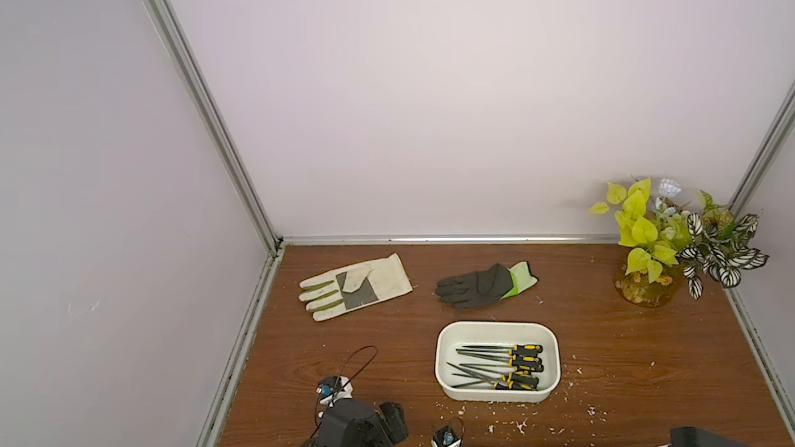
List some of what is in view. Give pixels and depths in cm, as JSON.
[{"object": "amber glass plant vase", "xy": [635, 287], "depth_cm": 109.7}, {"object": "black green work glove", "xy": [486, 286], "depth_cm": 112.7}, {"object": "artificial green leafy plant", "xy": [652, 241], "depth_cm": 94.1}, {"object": "beige grey work glove", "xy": [328, 294], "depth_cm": 112.5}]
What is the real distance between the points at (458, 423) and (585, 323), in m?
0.465
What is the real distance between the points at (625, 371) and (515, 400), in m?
0.253
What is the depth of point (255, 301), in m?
1.187
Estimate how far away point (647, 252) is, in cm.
94.1
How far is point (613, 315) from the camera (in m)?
1.103
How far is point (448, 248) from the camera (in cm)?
123.4
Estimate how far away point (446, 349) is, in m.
1.022
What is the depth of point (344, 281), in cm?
115.3
